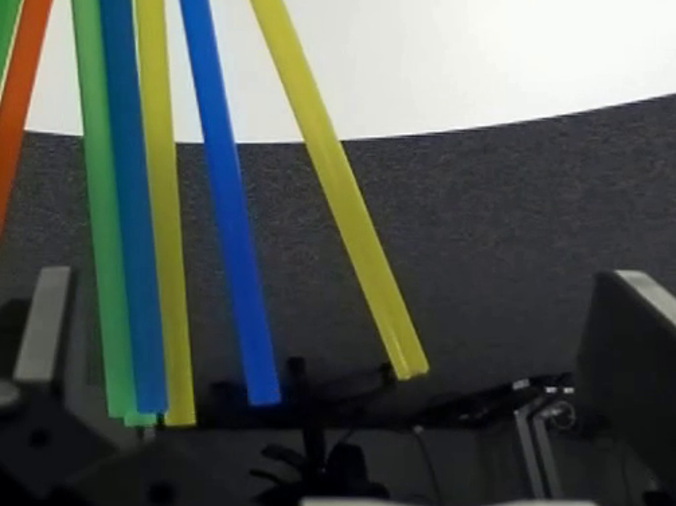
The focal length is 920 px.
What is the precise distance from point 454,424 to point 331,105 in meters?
3.471

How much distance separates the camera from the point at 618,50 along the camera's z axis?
0.525m

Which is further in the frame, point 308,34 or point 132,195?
point 308,34

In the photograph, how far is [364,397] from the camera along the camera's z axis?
3424mm

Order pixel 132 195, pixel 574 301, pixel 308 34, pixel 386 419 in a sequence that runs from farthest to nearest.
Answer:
1. pixel 386 419
2. pixel 574 301
3. pixel 308 34
4. pixel 132 195

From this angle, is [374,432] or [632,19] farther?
[374,432]

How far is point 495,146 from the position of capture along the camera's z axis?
2.080 metres

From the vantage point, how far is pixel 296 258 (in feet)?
8.071

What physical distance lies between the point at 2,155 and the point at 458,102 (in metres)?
0.370

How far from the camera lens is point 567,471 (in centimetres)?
400.3

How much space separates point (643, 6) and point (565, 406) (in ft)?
11.231

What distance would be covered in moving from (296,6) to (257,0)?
234 millimetres

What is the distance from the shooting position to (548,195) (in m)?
2.315

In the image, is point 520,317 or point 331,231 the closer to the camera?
point 331,231

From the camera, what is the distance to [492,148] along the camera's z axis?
6.855 feet

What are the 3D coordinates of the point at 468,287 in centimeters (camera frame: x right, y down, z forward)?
(35.6, 9.5, 277.3)

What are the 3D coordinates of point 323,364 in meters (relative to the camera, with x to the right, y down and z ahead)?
(-0.061, 0.378, 3.225)

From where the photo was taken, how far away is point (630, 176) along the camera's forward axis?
7.479 feet

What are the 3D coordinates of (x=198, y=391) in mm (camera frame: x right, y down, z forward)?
(-512, 505, 3364)

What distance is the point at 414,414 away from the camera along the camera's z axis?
3742mm

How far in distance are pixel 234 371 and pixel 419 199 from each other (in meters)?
1.229

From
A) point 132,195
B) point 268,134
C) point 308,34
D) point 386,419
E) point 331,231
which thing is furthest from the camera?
point 386,419

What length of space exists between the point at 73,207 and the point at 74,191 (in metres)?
0.074
